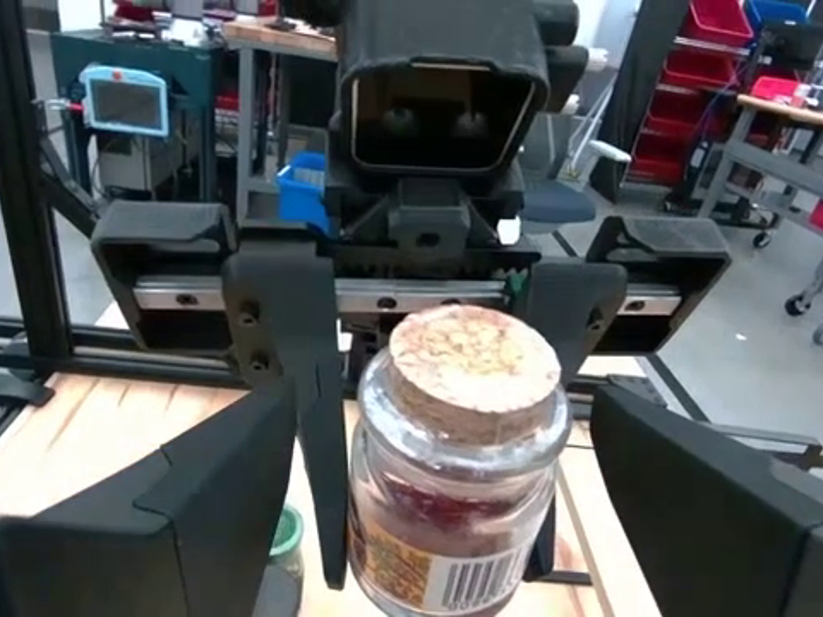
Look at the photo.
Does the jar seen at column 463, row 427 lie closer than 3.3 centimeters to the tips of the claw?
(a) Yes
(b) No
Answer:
a
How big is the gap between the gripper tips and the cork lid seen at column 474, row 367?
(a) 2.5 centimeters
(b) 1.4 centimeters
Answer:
b
